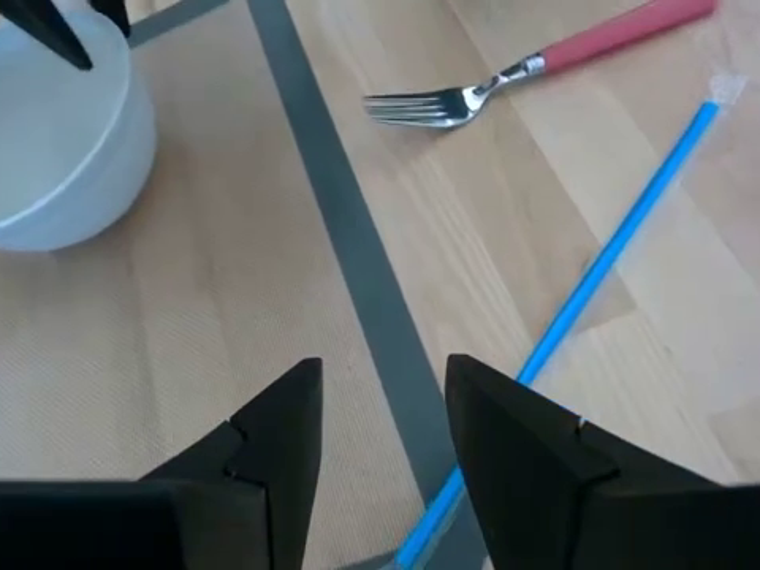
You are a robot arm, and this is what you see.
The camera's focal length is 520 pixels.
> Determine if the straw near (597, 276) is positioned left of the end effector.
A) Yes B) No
B)
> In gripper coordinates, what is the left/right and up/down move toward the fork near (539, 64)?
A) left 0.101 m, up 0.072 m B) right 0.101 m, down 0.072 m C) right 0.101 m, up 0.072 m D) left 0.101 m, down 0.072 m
C)
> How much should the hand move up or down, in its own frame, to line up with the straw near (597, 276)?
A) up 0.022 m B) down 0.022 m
B)
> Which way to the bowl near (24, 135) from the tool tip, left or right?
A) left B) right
A)
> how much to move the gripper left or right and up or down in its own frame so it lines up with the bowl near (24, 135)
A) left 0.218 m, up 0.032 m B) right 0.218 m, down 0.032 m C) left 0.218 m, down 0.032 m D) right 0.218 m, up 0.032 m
A)
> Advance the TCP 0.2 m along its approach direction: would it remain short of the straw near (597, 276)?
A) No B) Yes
A)
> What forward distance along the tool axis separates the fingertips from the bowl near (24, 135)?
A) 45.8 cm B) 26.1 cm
B)
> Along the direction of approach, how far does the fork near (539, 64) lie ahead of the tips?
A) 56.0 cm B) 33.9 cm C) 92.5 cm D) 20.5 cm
D)
